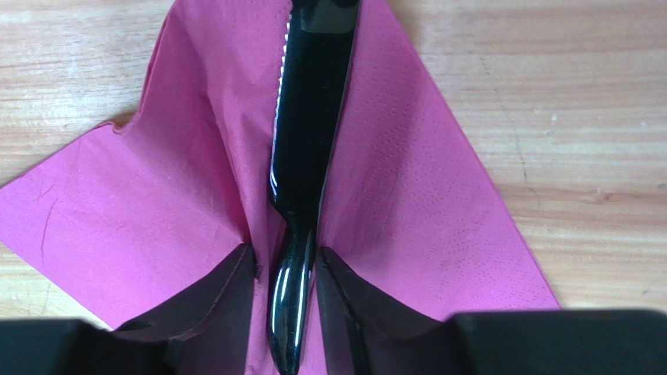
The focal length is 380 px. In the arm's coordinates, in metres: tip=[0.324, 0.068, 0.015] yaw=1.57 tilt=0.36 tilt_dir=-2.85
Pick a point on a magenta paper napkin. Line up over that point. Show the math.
Magenta paper napkin: at (130, 212)
Spot straight below the gripper: (286, 252)
Offset right in the image ≈ -0.062 m
Offset up in the image ≈ 0.015 m
Image right, in the arm's axes = (cos(yaw), sin(yaw)) = (cos(1.57), sin(1.57)) = (0.001, 1.000)
Image up, in the arm's axes = (-sin(yaw), cos(yaw)) = (-1.000, 0.001)
Move = offset right · image right + offset up · image up = -0.062 · (0.001, 1.000) + 0.015 · (-1.000, 0.001) = (-0.015, -0.062) m
Goal = tip + move = (0.324, 0.068) + (-0.015, -0.062) = (0.309, 0.006) m
Distance to move = √((-0.015)² + (-0.062)²) = 0.064 m
Already lined up (within 0.02 m)? 0.064 ≥ 0.02, so no
